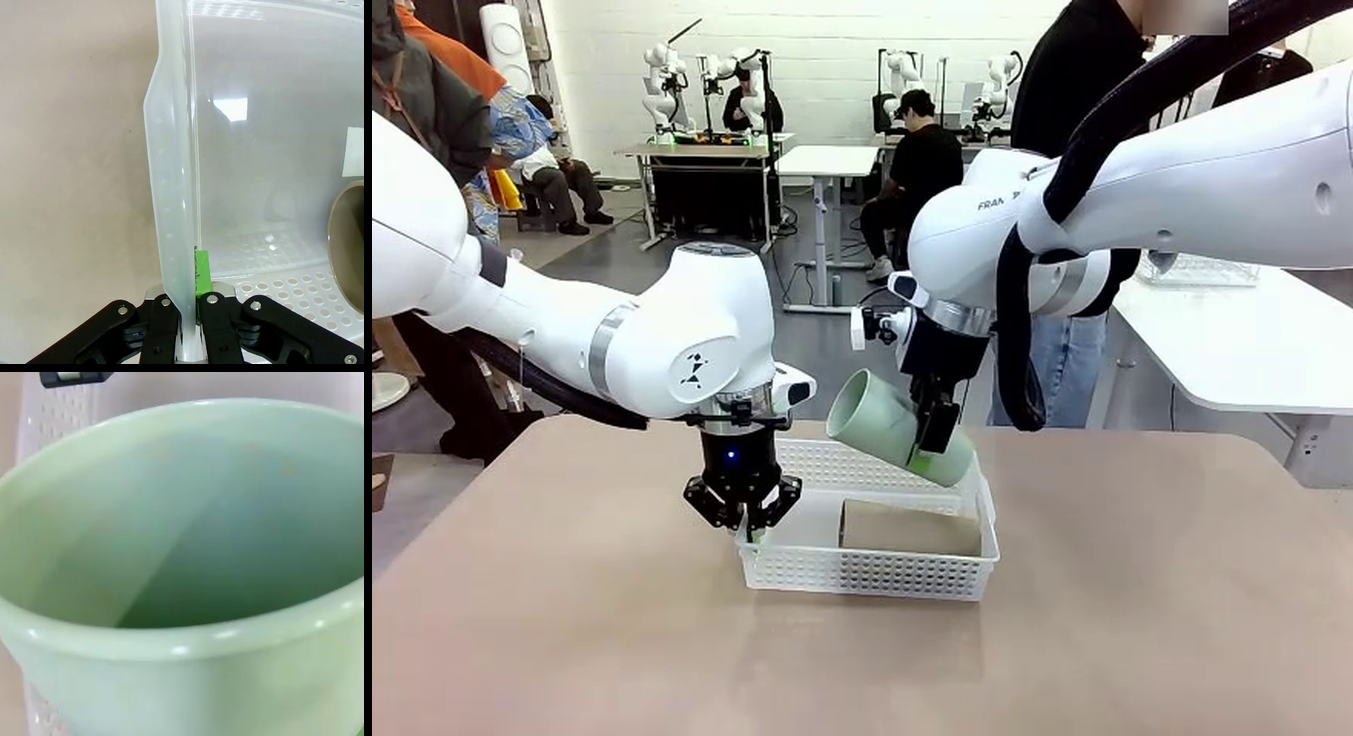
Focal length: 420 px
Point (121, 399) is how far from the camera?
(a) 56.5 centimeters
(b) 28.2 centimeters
b
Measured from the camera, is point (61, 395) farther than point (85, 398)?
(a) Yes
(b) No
b
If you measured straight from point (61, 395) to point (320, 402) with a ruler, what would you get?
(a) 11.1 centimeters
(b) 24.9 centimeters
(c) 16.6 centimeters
c
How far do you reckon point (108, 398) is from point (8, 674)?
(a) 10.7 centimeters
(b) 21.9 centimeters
b
